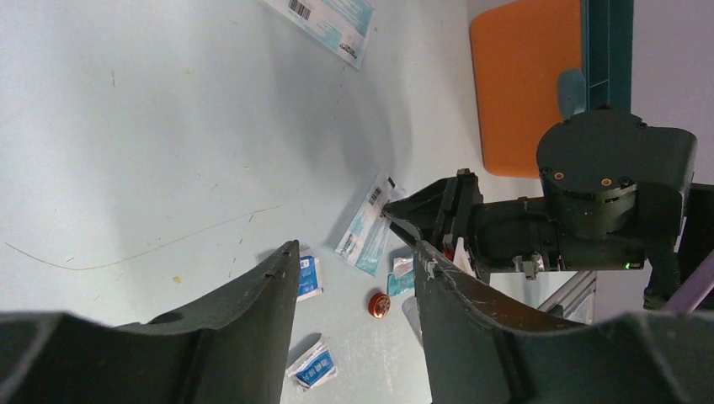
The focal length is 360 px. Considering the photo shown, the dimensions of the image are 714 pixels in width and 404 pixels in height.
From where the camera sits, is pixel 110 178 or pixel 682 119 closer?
pixel 110 178

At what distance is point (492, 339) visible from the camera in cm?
6.1

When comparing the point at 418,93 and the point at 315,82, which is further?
the point at 418,93

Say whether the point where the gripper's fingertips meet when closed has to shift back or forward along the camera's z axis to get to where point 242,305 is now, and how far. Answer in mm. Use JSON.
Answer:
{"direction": "back", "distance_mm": 68}

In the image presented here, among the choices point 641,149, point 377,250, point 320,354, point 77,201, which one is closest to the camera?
point 641,149

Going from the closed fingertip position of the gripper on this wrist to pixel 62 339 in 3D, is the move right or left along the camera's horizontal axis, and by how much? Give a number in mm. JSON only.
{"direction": "left", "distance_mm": 27}

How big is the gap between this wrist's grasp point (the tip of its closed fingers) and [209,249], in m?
0.161

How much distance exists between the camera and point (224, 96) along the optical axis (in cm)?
26.2

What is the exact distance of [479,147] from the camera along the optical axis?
48.2 cm

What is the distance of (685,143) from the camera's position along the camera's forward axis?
174mm

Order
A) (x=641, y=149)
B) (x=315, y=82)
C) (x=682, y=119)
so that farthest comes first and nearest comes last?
(x=682, y=119)
(x=315, y=82)
(x=641, y=149)

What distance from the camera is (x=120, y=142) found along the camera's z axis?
22.4 cm

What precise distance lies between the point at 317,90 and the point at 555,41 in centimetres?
25.2

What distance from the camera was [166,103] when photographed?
23.8 centimetres

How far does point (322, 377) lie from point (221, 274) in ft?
0.475

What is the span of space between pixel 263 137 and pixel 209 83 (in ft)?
0.177

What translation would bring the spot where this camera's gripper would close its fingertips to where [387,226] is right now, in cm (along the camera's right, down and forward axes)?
(3.1, 0.7, 23.3)

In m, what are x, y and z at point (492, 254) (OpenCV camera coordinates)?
(0.100, 0.039, 0.272)

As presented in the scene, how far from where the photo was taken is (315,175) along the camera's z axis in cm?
31.9

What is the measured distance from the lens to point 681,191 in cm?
16.8

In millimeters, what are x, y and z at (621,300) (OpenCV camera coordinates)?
(604, 225, 826)

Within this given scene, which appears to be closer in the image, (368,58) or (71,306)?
(71,306)

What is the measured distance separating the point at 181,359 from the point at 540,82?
435 mm

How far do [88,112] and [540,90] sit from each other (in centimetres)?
40.8

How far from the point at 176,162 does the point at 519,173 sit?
38.8cm

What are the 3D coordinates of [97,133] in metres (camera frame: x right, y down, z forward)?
(-0.158, -0.042, 0.216)

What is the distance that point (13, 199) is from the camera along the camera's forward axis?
0.195 metres
